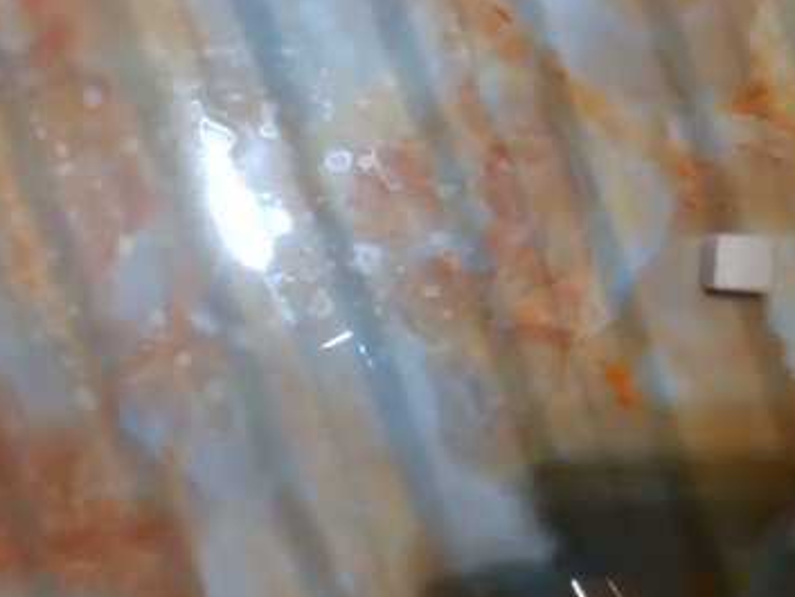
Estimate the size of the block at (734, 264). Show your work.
Real size ≈ 2.3 cm
Edge pixels: (703, 264), (771, 264)
Size in the image = 771 - 703 = 68 px
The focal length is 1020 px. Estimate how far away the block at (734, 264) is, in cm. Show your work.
Distance from the camera = focal length × real size / size in the image = 1020 × 2.3 / 68 = 34.5 cm
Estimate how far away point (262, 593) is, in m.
0.364
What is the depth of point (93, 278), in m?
0.356
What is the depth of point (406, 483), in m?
0.365
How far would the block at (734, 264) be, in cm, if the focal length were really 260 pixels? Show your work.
Distance from the camera = focal length × real size / size in the image = 260 × 2.3 / 68 = 8.8 cm
